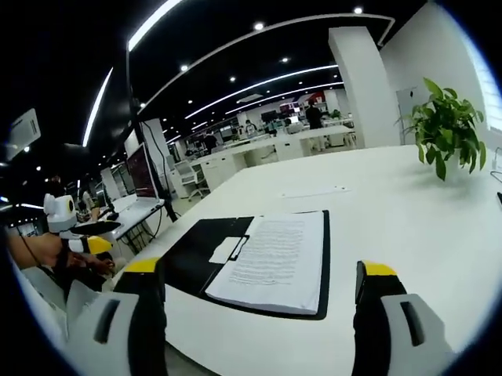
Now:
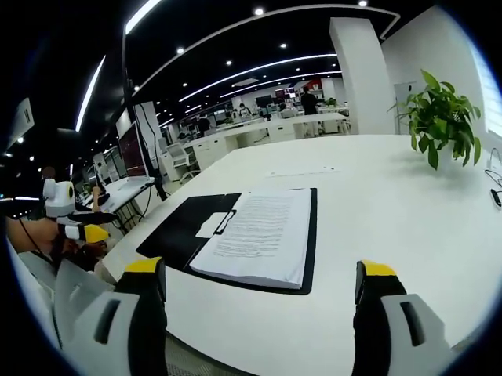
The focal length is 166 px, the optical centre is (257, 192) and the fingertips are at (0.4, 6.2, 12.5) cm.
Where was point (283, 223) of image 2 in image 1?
[297, 249]
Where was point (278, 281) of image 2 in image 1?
[295, 308]
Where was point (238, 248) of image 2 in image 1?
[253, 275]
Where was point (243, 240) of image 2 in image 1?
[258, 267]
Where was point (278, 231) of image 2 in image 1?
[292, 257]
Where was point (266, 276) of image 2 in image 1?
[283, 304]
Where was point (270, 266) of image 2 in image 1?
[286, 294]
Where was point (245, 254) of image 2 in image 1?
[261, 282]
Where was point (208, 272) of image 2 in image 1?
[224, 299]
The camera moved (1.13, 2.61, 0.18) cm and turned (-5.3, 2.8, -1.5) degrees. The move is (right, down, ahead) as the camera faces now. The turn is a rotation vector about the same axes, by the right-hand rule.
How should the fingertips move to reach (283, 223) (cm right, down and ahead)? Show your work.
Match in image 1: (297, 249)
Lens distortion: too large to triangulate
Estimated depth ≈ 34.6 cm
Right of the camera ≈ 5.5 cm
Down from the camera ≈ 6.7 cm
From the fingertips = (right, down, depth) - fingertips = (5.5, 6.7, 34.6) - (0.4, 6.2, 12.5) = (5.1, 0.5, 22.1) cm
Would the fingertips close on that exact spot? no
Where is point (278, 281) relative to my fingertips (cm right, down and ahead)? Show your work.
Match in image 1: (295, 308)
Lens distortion: too large to triangulate
Estimated depth ≈ 22.3 cm
Right of the camera ≈ 3.2 cm
Down from the camera ≈ 13.5 cm
From the fingertips = (right, down, depth) - fingertips = (3.2, 13.5, 22.3) - (0.4, 6.2, 12.5) = (2.8, 7.3, 9.8) cm
Would the fingertips close on that exact spot? no
